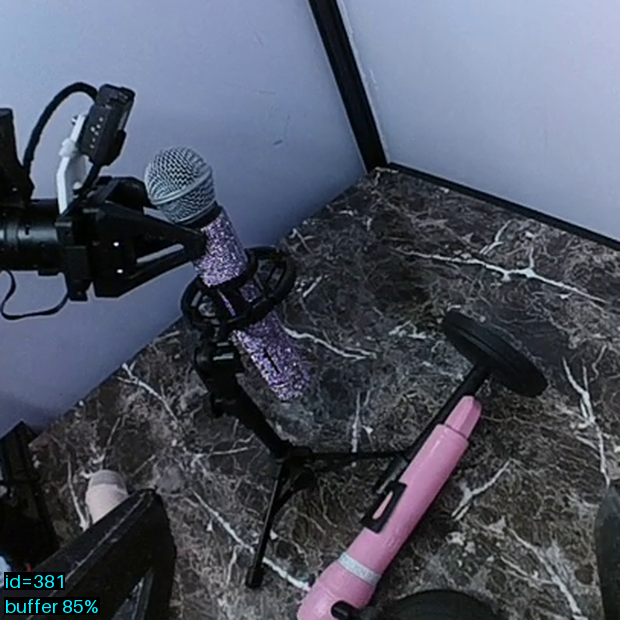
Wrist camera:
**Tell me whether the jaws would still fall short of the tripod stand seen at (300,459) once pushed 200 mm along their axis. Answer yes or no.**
Yes.

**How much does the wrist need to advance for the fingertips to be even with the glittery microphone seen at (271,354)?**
275 mm.

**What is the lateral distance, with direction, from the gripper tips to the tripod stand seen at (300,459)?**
Left: 76 mm.

